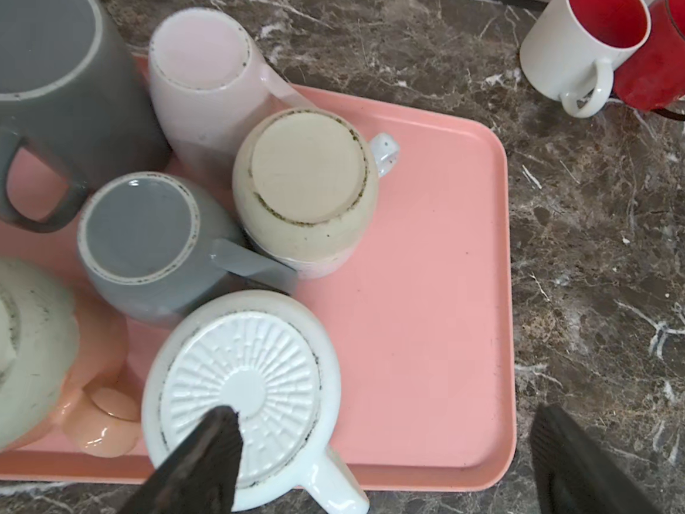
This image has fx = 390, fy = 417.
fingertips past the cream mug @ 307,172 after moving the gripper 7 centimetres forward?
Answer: No
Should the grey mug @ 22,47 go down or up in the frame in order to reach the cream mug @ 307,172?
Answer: Down
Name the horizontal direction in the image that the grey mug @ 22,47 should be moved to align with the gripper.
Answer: Right
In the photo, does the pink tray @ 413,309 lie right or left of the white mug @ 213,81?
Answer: Right
